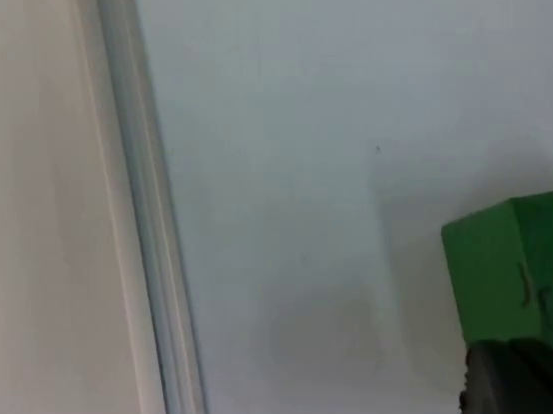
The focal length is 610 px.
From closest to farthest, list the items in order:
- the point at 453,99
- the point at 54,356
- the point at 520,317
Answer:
the point at 520,317, the point at 54,356, the point at 453,99

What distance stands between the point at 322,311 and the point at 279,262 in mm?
19

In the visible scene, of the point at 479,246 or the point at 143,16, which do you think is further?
the point at 143,16

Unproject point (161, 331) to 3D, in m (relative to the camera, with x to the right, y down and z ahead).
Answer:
(-0.032, 0.035, 0.173)

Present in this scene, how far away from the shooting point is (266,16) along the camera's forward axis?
191 millimetres

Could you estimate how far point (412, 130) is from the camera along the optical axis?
7.39 inches

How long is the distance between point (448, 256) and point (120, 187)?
0.097m

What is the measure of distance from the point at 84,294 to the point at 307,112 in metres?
0.084

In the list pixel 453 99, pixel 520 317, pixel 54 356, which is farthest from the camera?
pixel 453 99

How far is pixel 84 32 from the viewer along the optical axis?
0.186 m

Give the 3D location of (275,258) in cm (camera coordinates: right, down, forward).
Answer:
(0.0, 1.5, 17.8)

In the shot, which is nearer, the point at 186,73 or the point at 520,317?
the point at 520,317

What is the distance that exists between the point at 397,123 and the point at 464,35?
0.118ft

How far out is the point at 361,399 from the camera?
0.172m

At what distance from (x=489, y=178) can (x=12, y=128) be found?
5.58 inches

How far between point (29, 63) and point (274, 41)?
0.074 meters

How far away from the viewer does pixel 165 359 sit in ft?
0.563

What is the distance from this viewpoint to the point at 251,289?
0.577ft

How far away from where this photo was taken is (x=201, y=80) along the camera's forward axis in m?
0.186

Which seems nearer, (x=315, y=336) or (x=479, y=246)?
(x=479, y=246)

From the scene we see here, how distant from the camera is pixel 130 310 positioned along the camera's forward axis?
0.567ft

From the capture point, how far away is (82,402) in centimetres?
16.8

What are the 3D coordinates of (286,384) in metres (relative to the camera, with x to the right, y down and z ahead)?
(0.003, 0.050, 0.172)
